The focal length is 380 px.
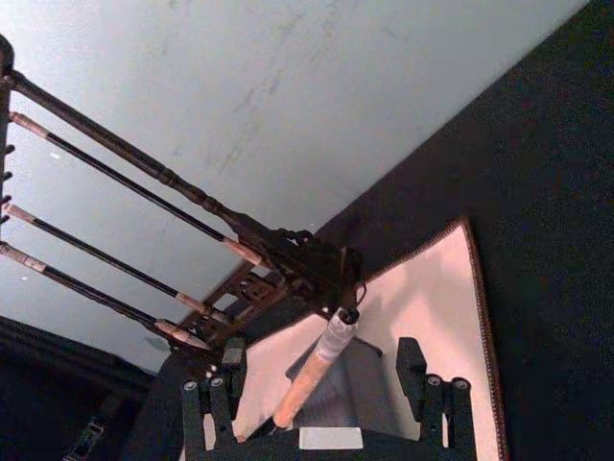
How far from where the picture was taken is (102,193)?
57.6 centimetres

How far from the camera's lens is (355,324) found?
194mm

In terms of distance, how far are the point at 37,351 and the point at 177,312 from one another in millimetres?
476

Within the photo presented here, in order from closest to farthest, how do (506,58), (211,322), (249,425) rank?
(506,58), (249,425), (211,322)

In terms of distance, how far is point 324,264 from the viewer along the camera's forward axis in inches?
14.27

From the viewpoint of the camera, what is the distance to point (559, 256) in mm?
210

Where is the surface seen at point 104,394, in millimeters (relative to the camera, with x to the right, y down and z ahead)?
(-552, 449, 1029)

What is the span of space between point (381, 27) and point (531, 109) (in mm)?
151

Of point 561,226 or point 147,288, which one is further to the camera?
point 147,288

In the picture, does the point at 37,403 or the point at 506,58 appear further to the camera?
the point at 37,403

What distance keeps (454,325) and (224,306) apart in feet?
1.90

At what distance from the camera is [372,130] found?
1.389 feet

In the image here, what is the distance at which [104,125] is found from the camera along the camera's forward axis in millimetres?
480

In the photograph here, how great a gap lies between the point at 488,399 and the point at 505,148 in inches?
7.49

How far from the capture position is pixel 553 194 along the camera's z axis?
9.23 inches

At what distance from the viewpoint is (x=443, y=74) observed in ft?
1.20

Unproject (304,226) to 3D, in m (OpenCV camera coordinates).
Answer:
(0.000, -0.007, 0.553)

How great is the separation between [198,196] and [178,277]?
443 millimetres

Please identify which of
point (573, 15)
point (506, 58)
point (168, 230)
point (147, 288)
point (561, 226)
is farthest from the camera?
point (147, 288)

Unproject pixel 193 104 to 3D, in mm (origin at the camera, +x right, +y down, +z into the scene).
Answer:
(-129, -147, 437)

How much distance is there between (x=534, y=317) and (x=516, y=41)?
0.853 ft

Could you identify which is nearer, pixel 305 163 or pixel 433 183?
pixel 433 183

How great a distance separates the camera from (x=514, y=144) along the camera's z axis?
0.942ft
